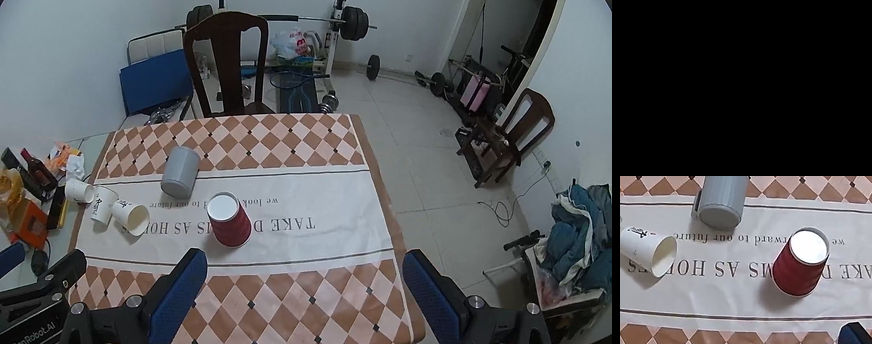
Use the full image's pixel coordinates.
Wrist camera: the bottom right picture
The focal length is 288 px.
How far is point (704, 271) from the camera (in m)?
0.488
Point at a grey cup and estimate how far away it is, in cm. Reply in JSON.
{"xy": [722, 201], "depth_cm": 46.6}
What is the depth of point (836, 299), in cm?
45.0
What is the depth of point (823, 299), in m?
0.452
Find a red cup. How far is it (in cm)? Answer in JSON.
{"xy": [799, 268], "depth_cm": 39.1}
